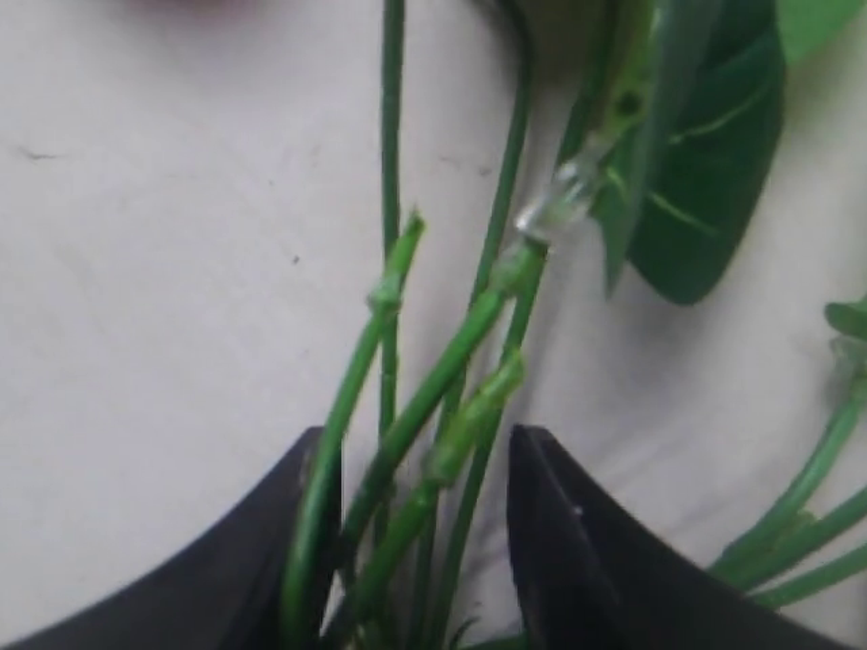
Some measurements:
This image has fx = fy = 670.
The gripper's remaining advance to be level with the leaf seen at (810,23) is 19 millimeters.
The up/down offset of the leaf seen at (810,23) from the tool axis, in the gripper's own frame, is 75 millimeters up.
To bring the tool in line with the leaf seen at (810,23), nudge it right.
